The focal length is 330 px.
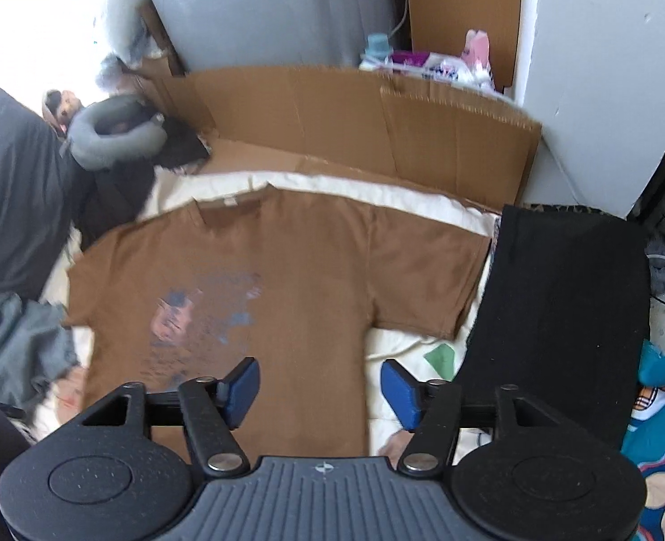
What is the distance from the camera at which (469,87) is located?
405mm

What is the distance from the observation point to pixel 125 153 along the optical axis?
25.45 inches

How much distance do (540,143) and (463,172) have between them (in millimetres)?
145

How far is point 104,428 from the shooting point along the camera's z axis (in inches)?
2.20

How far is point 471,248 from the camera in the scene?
49.1cm

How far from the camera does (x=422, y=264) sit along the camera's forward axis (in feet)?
1.654

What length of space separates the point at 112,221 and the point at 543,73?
86.1 cm

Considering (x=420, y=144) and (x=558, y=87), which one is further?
(x=420, y=144)

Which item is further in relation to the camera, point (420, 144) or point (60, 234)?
point (60, 234)

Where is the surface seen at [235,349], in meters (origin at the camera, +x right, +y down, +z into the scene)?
(-0.150, 0.120, 0.487)

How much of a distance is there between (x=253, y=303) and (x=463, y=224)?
364mm

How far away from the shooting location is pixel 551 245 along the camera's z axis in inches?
14.55

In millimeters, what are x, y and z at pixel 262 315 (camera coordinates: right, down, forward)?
(-109, 70, 508)

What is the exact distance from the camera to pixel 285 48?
527 millimetres

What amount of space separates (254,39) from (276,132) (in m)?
0.225

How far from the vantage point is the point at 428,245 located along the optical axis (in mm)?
514

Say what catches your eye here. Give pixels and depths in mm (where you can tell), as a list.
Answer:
- grey neck pillow (106, 133)
- black folded cloth (561, 306): 337 mm

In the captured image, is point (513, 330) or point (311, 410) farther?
point (311, 410)
